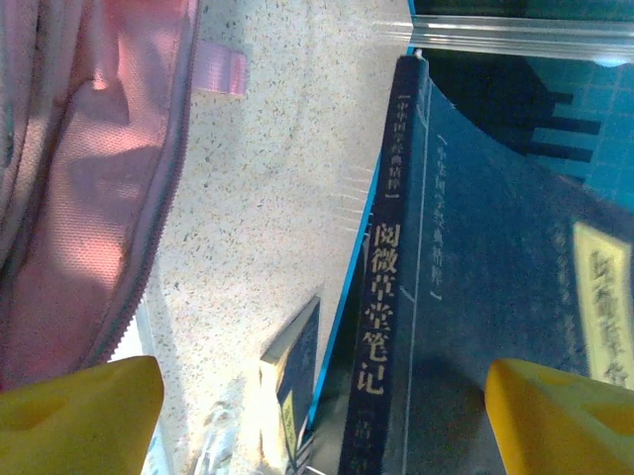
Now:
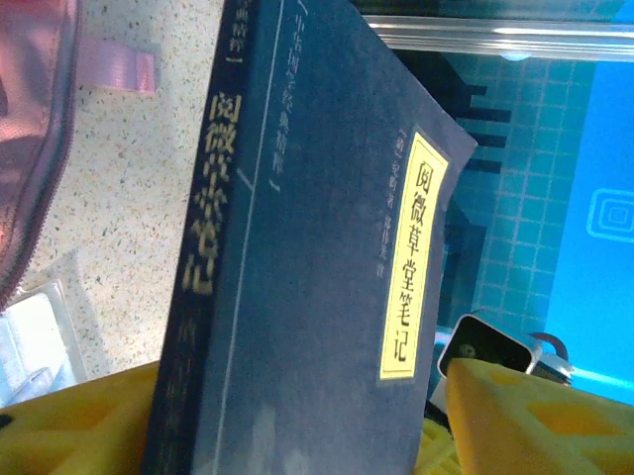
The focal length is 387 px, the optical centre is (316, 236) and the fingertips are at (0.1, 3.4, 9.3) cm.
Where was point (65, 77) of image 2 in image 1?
[182, 83]
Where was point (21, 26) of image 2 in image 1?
[143, 27]
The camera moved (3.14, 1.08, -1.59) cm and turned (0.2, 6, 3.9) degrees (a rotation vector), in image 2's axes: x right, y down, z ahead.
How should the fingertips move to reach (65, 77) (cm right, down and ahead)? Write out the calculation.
Same point in image 1: (182, 83)
Lens distortion: small
Without the rotation = (182, 83) rotated by (-0.2, -6, -3.9) degrees = (124, 89)
Shift in x = 124 − 65 = 59 px
Pixels from centre = 124 − 316 = -192 px
Depth = (focal length × move right − pixels from centre × move ahead) ÷ shift = (387 × 3.14 − (-192) × (-1.59)) ÷ 59 = (1215.18 − 305.28) ÷ 59 = 909.9 ÷ 59 = 15.4 cm
Right of the camera ≈ -10.1 cm
Down from the camera ≈ -6.5 cm
From the fingertips = (right, down, depth) − fingertips = (-10.1, -6.5, 15.4) − (0.1, 3.4, 9.3) = (-10.2, -9.9, 6.1) cm
Would the fingertips close on that exact spot? no
